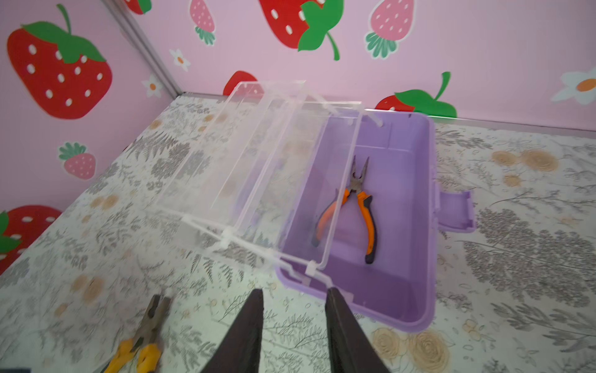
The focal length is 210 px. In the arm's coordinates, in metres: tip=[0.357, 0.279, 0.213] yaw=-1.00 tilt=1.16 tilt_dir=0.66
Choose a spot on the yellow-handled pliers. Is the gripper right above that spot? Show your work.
Yellow-handled pliers: at (147, 332)
Where the gripper would land: (329, 337)
Error right in the image ~ -0.240 m
Error up in the image ~ 0.011 m
Image right, in the arm's axes = (cos(yaw), sin(yaw)) = (cos(-1.00), sin(-1.00)) = (0.540, -0.841)
Image up, in the arm's axes = (-sin(yaw), cos(yaw)) = (0.841, 0.540)
Move = error right * image right + error up * image up = -0.240 * (0.540, -0.841) + 0.011 * (0.841, 0.540) = (-0.120, 0.208) m
Target = tip + move = (0.357, 0.279) + (-0.120, 0.208) = (0.237, 0.487) m
Length of the move = sqrt((-0.120)**2 + 0.208**2) = 0.240 m
Lined up (within 0.02 m)? 0.240 >= 0.02, so no
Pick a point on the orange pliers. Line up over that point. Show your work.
Orange pliers: at (354, 188)
Where the gripper would land: (329, 337)
Error right in the image ~ 0.063 m
Error up in the image ~ 0.182 m
Image right, in the arm's axes = (cos(yaw), sin(yaw)) = (cos(-1.00), sin(-1.00)) = (0.540, -0.841)
Image up, in the arm's axes = (-sin(yaw), cos(yaw)) = (0.841, 0.540)
Move = error right * image right + error up * image up = 0.063 * (0.540, -0.841) + 0.182 * (0.841, 0.540) = (0.187, 0.045) m
Target = tip + move = (0.357, 0.279) + (0.187, 0.045) = (0.544, 0.324) m
Length of the move = sqrt(0.187**2 + 0.045**2) = 0.192 m
Lined up before moving (within 0.02 m)? 0.192 >= 0.02, so no
